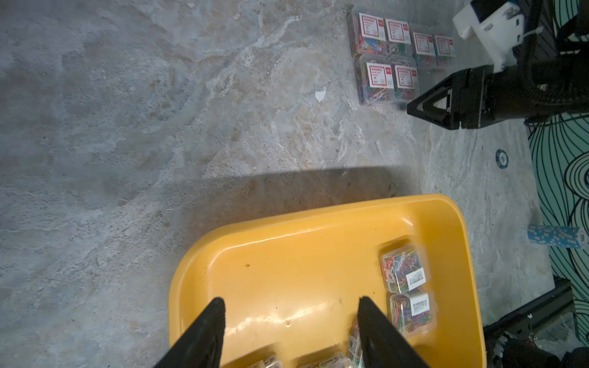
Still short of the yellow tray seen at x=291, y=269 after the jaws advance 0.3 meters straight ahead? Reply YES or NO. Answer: NO
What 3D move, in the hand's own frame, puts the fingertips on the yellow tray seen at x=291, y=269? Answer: right 0.001 meters, down 0.110 meters and forward 0.122 meters
